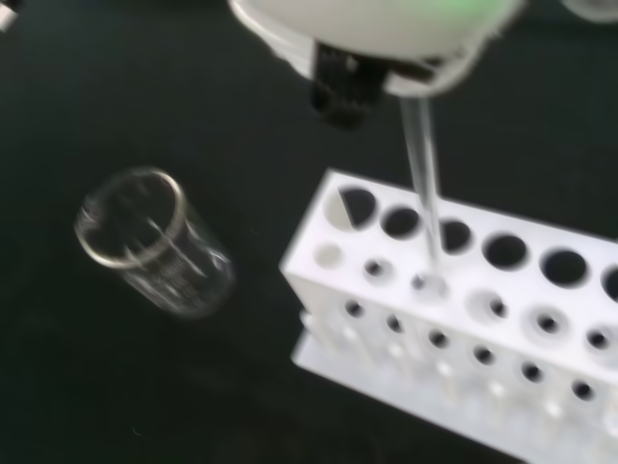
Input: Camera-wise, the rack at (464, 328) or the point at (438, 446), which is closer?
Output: the rack at (464, 328)
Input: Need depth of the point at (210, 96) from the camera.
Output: 0.541 metres
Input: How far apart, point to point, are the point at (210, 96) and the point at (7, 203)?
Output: 0.206 metres
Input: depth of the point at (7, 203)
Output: 0.534 metres
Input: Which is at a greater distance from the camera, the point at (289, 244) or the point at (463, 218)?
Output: the point at (289, 244)
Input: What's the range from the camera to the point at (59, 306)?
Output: 0.467 metres
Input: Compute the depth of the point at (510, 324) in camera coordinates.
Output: 0.289 metres
